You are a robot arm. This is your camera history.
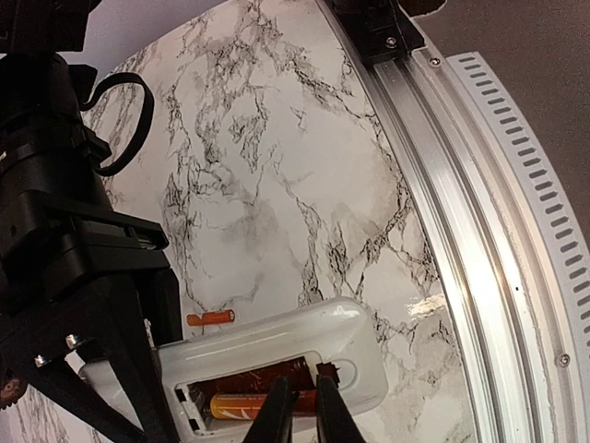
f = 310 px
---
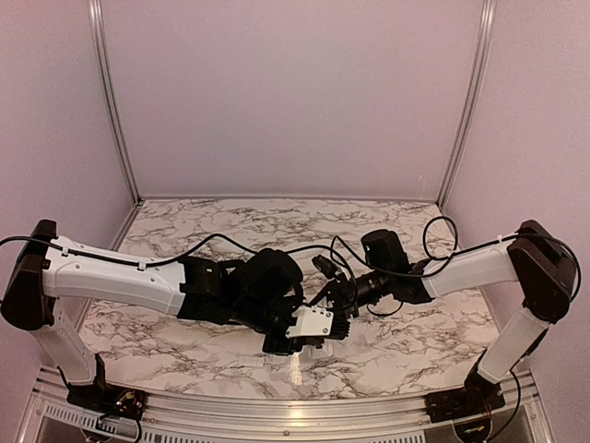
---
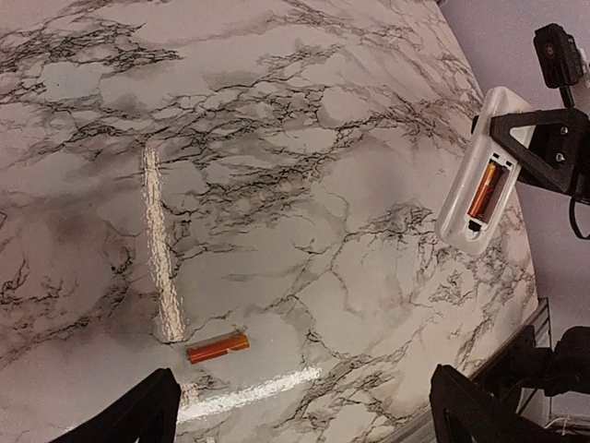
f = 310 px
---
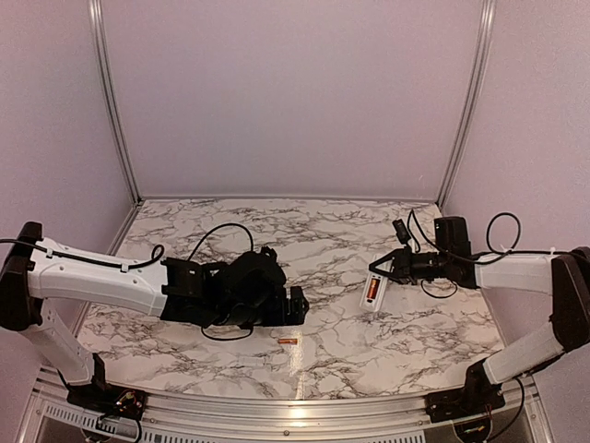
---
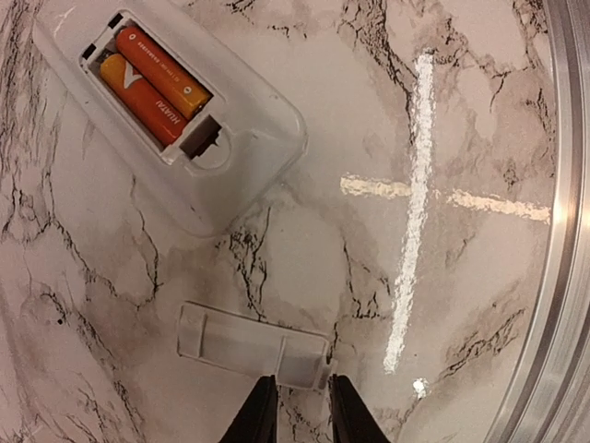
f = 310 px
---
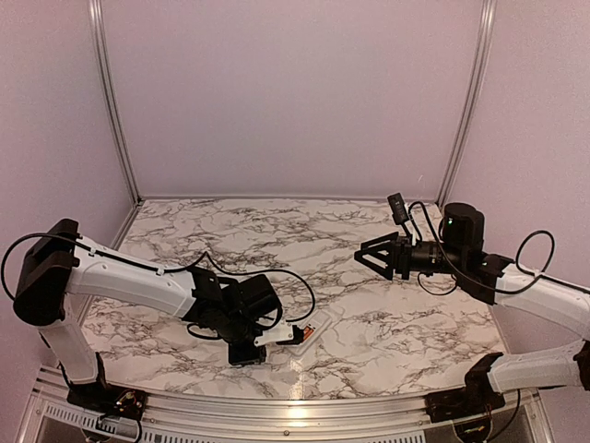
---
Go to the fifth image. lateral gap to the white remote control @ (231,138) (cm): 2 to the left
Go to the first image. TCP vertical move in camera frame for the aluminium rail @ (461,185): up
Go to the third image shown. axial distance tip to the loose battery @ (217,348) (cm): 8
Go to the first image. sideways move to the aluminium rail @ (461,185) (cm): 12 to the right
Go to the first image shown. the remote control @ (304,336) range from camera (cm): 10
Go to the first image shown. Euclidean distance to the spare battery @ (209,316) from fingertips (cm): 17
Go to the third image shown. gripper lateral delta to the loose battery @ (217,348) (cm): 6 to the left
